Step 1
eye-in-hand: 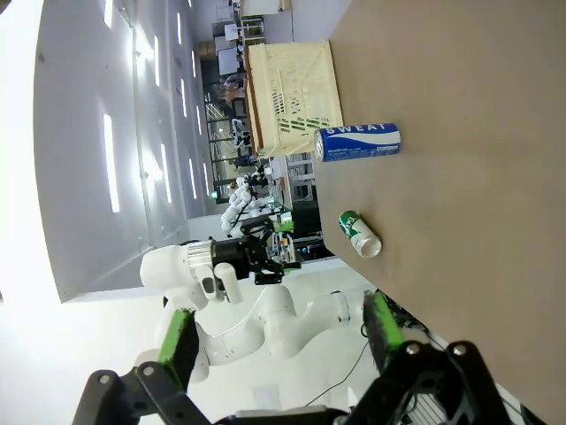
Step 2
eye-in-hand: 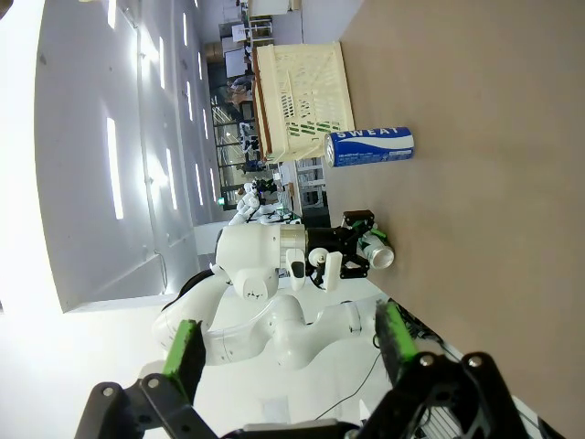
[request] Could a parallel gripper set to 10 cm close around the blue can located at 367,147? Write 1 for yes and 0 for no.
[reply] 1
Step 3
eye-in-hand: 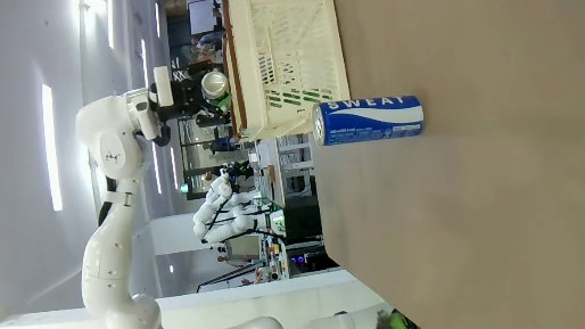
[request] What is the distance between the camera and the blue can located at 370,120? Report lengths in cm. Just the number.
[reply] 45.9
